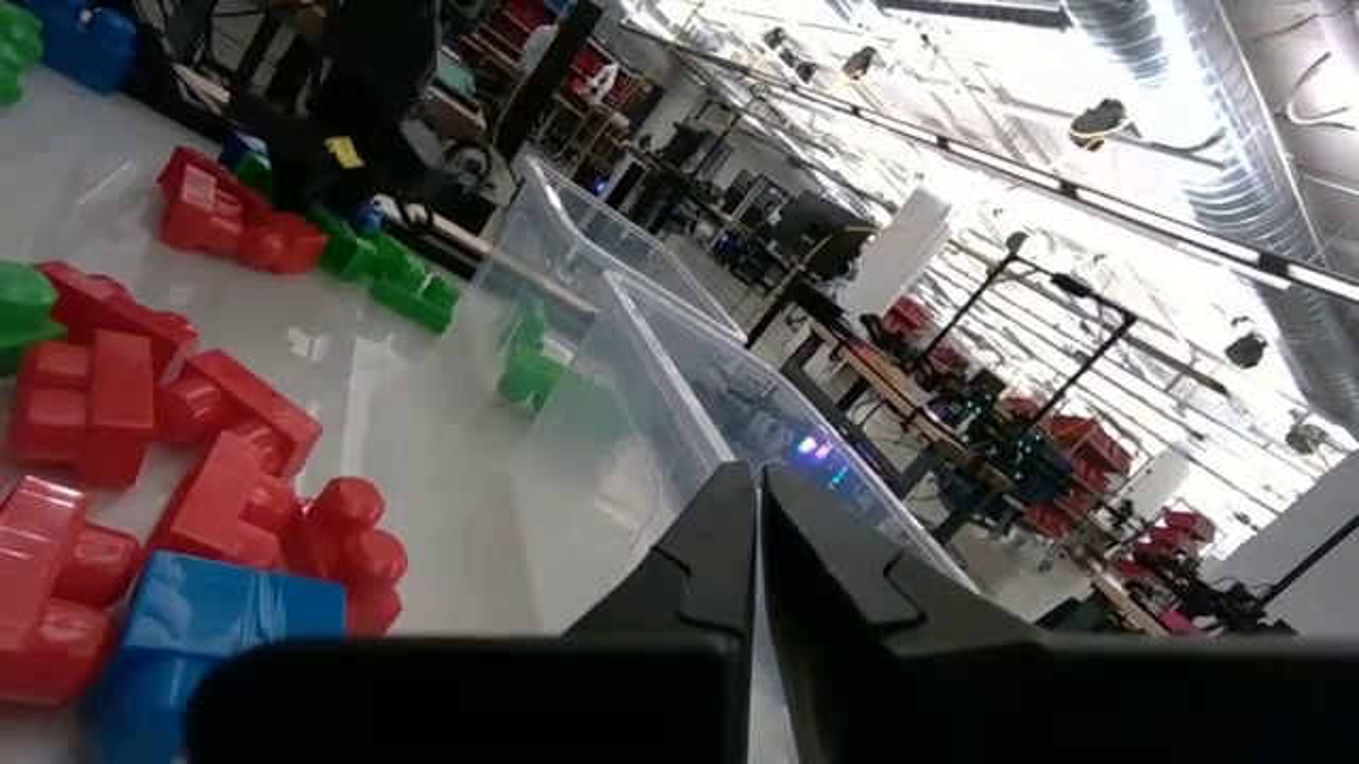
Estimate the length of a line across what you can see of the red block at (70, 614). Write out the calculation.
Actual size ≈ 6.3 cm
Edge pixels: (70, 491), (70, 699)
Size in the image = 699 - 491 = 208 px
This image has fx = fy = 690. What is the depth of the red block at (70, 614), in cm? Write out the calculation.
Distance = focal length × actual size / size in the image = 690 × 6.3 / 208 = 20.9 cm
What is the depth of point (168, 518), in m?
0.240
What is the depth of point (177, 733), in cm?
19.0
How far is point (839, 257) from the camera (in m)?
3.606
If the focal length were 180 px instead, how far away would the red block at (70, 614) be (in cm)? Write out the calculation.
Distance = focal length × actual size / size in the image = 180 × 6.3 / 208 = 5.5 cm
